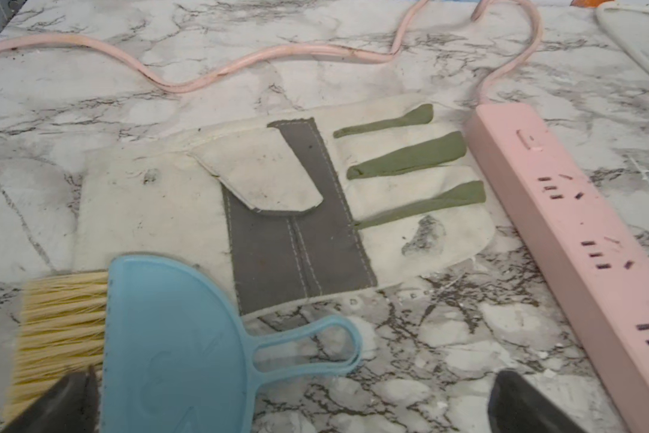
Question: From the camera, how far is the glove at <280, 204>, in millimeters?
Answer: 245 millimeters.

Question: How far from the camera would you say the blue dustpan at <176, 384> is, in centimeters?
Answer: Estimated at 17.9 centimeters.

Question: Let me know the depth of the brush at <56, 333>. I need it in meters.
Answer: 0.185 meters, roughly.

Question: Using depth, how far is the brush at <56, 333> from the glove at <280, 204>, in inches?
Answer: roughly 5.1 inches

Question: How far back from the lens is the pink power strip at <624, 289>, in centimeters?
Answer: The camera is 19.6 centimeters from the pink power strip at <624, 289>.

